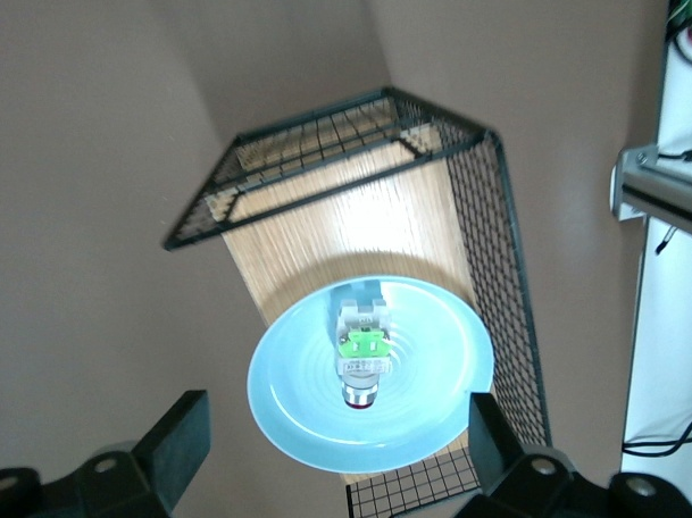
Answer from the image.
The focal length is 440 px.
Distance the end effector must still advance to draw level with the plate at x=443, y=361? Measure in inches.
Approx. 7 in
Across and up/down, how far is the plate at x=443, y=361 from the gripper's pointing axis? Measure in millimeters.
Right 69 mm, then down 40 mm
